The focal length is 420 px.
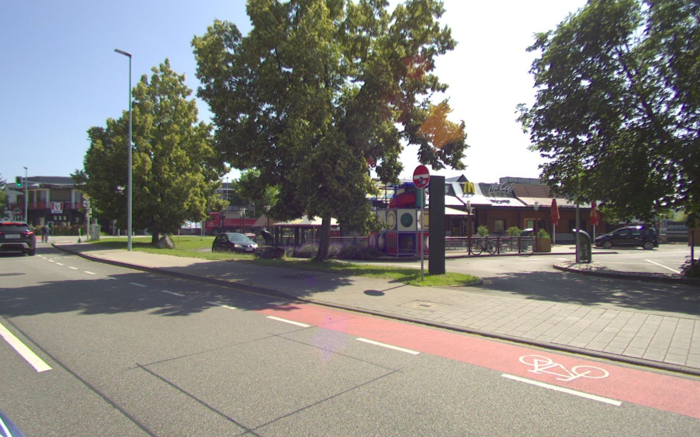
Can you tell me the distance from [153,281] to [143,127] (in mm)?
17826

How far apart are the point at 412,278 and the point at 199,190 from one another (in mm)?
20121

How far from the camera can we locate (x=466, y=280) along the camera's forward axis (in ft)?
36.5

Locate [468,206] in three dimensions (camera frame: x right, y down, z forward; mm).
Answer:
(6489, -637, 23440)

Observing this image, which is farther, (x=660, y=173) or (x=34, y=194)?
(x=34, y=194)

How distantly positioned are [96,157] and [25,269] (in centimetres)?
1304

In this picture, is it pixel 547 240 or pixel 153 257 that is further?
pixel 547 240

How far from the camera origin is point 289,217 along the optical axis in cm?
1567

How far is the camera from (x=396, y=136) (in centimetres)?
1433

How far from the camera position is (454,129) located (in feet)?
47.7

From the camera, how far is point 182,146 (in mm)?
28203

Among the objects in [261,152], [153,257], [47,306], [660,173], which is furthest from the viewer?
[153,257]

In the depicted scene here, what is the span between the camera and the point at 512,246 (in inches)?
1065

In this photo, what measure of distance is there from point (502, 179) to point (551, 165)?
86.8ft

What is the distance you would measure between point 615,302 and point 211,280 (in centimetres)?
920

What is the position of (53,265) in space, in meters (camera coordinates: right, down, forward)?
(-11.24, 1.72, 15.63)

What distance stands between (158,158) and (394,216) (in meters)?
15.1

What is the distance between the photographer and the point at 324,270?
12316 mm

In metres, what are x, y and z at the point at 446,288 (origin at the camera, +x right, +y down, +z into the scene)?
(2.24, 1.58, 9.90)

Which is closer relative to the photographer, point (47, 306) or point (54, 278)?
point (47, 306)

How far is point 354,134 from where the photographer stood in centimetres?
1200

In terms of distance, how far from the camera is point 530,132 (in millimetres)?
14954

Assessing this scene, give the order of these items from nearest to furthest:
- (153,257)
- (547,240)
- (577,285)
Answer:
(577,285), (153,257), (547,240)
